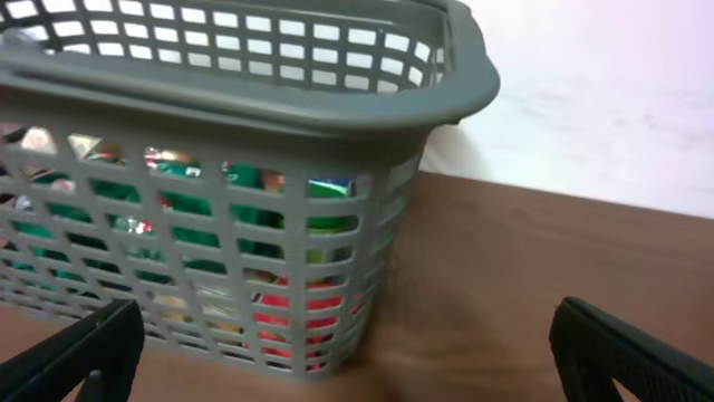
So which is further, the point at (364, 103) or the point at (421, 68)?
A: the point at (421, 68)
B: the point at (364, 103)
A
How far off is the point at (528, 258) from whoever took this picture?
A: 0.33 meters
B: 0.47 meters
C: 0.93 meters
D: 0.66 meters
B
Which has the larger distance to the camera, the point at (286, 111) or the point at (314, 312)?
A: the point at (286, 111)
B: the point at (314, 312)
B
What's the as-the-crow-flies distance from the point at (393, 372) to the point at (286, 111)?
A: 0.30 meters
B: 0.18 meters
A
